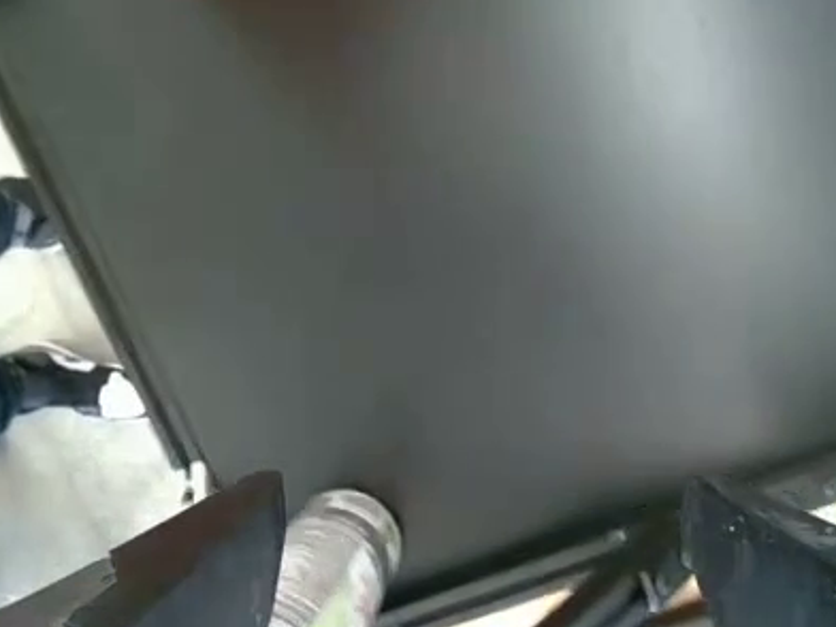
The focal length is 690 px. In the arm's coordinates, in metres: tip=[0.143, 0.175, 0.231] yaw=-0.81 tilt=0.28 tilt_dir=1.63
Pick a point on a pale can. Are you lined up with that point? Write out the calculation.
Pale can: at (327, 579)
Where the gripper would land: (539, 338)
Gap right in the picture ≈ -0.076 m
Gap up in the picture ≈ -0.087 m
Picture right, in the arm's axes = (cos(yaw), sin(yaw)) = (cos(-0.81), sin(-0.81)) = (0.689, -0.724)
Picture up, in the arm's axes = (-sin(yaw), cos(yaw)) = (0.724, 0.689)
Move = gap right × picture right + gap up × picture up = -0.076 × (0.689, -0.724) + (-0.087) × (0.724, 0.689) = (-0.115, -0.005) m
New position = tip + move = (0.143, 0.175) + (-0.115, -0.005) = (0.028, 0.170) m
Distance to move = √((-0.115)² + (-0.005)²) = 0.115 m
Lined up (within 0.02 m)? 0.115 ≥ 0.02, so no
